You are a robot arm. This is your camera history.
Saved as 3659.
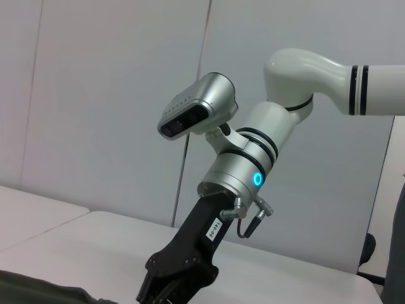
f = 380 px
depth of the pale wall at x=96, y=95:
87 cm
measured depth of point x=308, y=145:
78 cm
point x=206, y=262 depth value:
40 cm
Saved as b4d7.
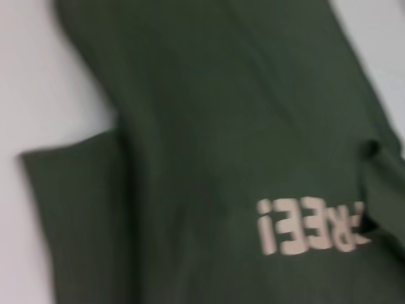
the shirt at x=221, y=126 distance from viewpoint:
39 cm
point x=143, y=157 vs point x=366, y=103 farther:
Point x=366, y=103
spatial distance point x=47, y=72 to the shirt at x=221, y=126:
17 cm
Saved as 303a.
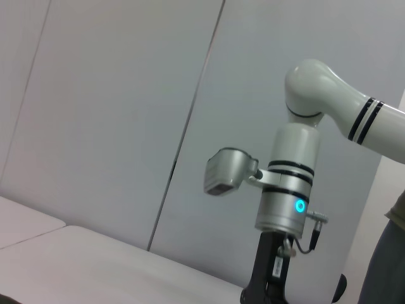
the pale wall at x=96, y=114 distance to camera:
86 cm
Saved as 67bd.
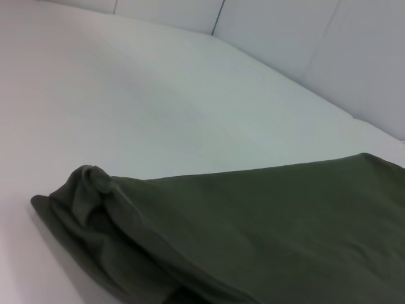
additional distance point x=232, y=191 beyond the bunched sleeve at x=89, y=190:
11 cm
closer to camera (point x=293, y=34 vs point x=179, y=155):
Point x=179, y=155
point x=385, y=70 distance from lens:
94 cm
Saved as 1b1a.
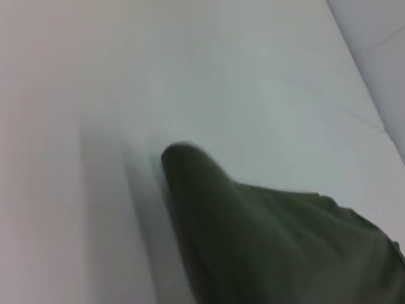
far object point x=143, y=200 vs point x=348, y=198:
Point x=348, y=198
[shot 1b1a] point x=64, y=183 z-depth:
21 cm
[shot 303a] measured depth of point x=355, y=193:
76 cm
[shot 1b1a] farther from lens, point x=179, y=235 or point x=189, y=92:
Point x=189, y=92
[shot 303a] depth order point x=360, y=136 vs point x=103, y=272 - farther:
Point x=103, y=272
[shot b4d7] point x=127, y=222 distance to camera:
29 cm
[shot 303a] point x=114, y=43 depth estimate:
85 cm
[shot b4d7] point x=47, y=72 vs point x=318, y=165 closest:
Point x=47, y=72
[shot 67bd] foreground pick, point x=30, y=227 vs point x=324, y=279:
Point x=30, y=227
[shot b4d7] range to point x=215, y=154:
37 cm
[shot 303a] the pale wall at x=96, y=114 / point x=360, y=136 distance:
57 cm
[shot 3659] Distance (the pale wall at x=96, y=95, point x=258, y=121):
49 cm
